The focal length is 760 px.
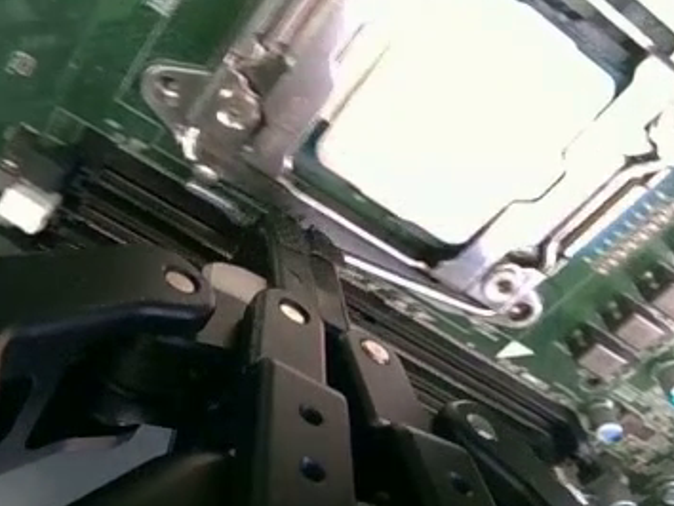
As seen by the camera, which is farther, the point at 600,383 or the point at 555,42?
the point at 600,383

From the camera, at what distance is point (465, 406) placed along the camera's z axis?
0.406ft

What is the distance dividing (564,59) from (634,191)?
3.4cm

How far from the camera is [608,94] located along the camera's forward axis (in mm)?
144

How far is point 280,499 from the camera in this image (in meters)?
0.074

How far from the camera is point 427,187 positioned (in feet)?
0.497

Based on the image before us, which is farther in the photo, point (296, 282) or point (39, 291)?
point (296, 282)

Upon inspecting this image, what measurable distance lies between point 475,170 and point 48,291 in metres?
0.089

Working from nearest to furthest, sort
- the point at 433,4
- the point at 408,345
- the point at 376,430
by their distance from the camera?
the point at 376,430, the point at 433,4, the point at 408,345

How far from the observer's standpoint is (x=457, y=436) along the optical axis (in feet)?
0.376

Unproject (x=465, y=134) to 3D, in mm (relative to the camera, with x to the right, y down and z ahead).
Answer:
(23, -22, 146)

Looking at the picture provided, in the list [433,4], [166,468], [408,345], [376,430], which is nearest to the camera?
[166,468]

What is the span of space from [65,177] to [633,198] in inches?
4.32

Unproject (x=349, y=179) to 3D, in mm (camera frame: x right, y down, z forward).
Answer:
(2, -14, 149)

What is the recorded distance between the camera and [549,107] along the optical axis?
14.4 cm

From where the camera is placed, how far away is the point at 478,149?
0.148 metres

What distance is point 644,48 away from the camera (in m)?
0.143

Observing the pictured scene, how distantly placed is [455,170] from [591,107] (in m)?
0.026

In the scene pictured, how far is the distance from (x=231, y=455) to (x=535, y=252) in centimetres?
10.1

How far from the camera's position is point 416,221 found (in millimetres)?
156

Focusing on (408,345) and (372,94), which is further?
(408,345)

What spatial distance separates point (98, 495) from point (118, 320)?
29 mm

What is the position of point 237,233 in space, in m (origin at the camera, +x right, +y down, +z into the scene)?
(-0.022, -0.004, 0.161)
